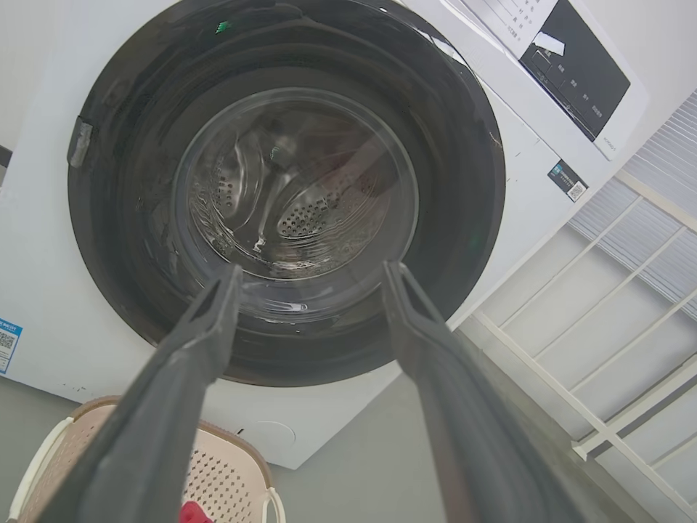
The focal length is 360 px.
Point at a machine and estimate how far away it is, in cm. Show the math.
Pixel: (302, 140)
Endpoints: (30, 109), (520, 262)
Size in pixels = √((520 − 30)² + (262 − 109)²) = 513 px
True size ≈ 62.0 cm
Distance = focal length × true size / size in pixels = 360 × 62.0 / 513 = 43.5 cm
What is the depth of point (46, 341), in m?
0.493
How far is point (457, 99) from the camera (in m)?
0.357
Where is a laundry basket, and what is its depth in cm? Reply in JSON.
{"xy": [228, 485], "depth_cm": 54.4}
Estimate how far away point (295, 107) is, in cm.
39.5
